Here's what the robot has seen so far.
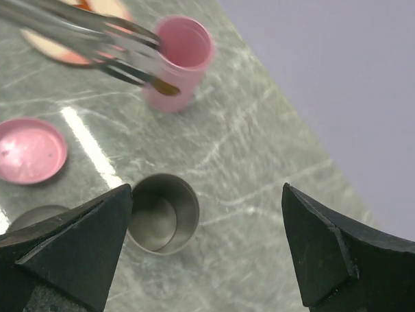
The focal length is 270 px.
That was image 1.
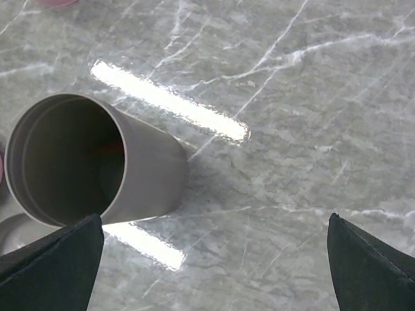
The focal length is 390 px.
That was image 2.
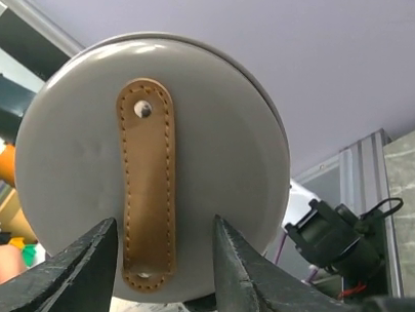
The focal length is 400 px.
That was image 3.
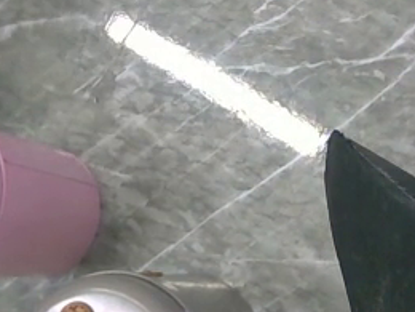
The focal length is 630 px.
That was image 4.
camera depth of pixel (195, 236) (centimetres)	49.2
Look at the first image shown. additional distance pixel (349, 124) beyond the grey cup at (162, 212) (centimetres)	10.2
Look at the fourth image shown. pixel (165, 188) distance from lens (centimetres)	50.4
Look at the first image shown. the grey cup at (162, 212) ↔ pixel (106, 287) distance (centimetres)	38.9
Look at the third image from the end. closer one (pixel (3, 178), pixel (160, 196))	pixel (160, 196)
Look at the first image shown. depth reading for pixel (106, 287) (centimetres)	11.6
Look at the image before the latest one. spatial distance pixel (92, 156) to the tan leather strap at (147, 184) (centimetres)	2.3
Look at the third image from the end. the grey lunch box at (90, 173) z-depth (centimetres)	43.6
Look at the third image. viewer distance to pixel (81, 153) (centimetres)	14.2
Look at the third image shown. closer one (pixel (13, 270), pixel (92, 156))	pixel (92, 156)
